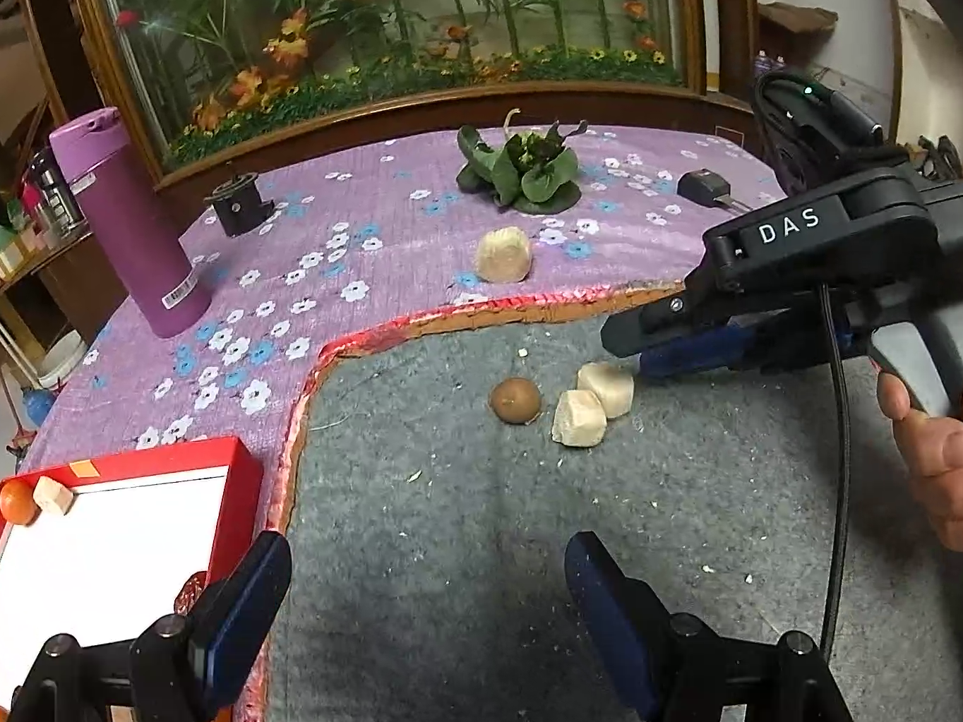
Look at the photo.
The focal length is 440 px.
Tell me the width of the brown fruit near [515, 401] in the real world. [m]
0.023 m wide.
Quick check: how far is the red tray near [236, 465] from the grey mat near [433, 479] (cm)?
That's roughly 9.3 cm.
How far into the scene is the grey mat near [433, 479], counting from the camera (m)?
It's about 0.192 m away.
